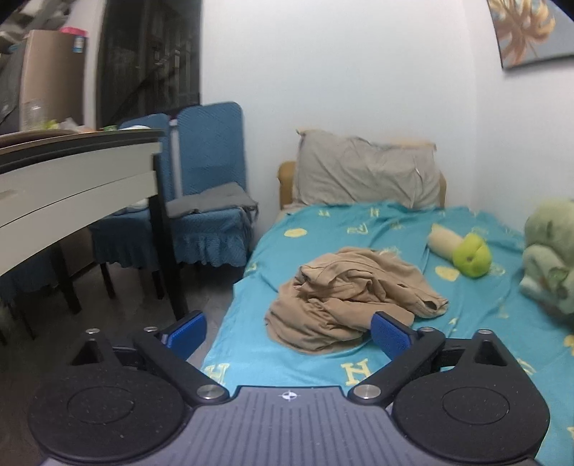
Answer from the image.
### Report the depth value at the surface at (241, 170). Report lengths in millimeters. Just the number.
1347

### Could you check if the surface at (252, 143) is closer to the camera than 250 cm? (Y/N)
Y

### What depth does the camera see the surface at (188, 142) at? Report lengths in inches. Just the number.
50.0

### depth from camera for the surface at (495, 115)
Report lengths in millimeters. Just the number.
917

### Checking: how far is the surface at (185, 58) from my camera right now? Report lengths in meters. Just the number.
1.191

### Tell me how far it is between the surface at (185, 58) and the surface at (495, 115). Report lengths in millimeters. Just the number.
1743

